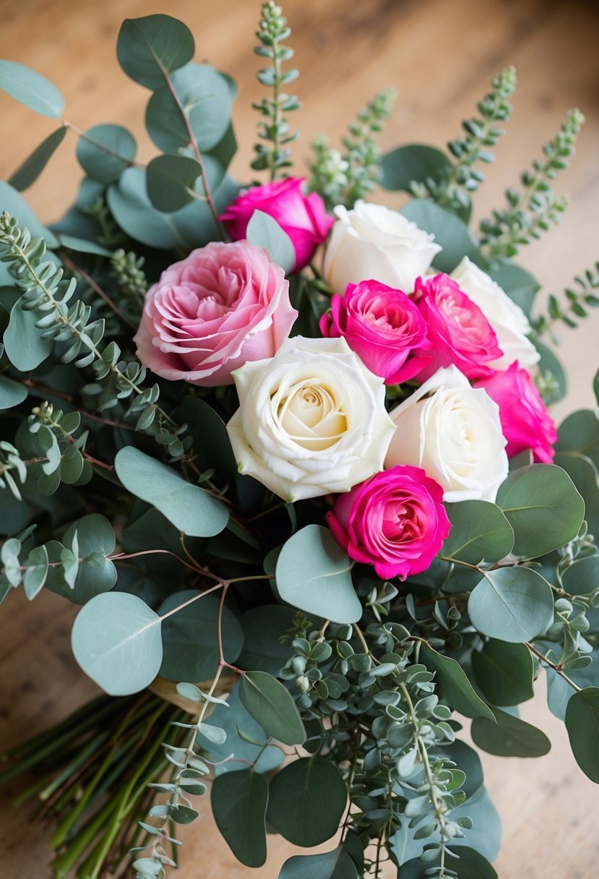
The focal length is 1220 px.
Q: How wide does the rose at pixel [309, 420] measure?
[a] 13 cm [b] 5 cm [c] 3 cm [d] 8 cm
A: d
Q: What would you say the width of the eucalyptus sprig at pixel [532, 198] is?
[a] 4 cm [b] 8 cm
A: a
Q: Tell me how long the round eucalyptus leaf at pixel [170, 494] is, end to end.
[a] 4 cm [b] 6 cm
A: b
